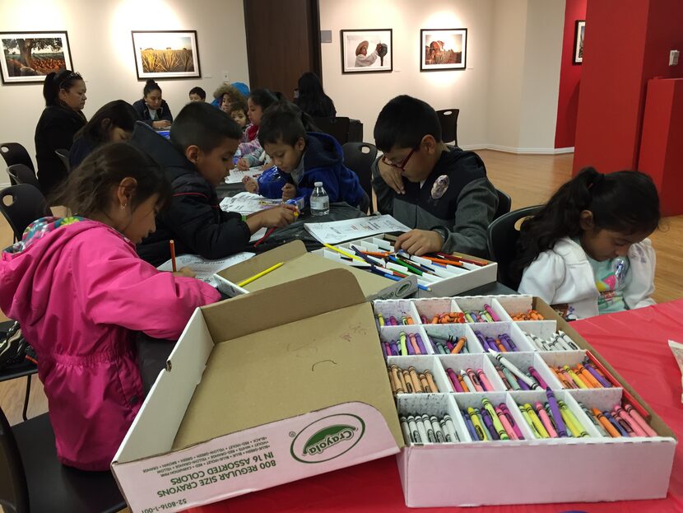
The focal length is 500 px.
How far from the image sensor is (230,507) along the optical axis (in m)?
0.61

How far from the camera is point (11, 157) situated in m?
3.69

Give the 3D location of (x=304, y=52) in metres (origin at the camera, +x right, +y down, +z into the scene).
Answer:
(-0.49, -2.75, 6.77)

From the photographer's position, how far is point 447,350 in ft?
2.67

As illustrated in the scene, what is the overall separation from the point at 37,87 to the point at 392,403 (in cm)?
719

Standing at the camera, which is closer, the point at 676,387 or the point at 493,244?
the point at 676,387

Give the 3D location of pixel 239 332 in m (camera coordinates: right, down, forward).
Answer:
(-0.18, 0.13, 0.88)

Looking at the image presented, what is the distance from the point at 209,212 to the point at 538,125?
750 cm

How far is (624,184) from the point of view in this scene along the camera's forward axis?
4.73 feet

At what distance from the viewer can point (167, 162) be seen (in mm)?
1709

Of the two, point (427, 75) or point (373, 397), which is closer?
point (373, 397)

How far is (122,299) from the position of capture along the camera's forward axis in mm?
937

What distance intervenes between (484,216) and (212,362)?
116 cm

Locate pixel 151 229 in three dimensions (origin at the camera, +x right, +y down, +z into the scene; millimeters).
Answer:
(-510, -73, 1343)

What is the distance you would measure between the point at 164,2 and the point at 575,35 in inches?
234

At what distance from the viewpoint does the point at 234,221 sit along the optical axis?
5.32 feet

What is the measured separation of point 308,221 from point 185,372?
124 centimetres

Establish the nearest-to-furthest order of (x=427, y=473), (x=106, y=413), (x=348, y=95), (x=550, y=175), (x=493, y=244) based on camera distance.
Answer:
(x=427, y=473), (x=106, y=413), (x=493, y=244), (x=550, y=175), (x=348, y=95)

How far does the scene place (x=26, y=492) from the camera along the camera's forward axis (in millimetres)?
929

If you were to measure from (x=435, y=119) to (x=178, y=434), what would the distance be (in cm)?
149

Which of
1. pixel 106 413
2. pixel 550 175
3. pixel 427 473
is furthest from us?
pixel 550 175

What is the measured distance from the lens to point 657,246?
3.72m

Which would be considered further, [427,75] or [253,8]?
[427,75]
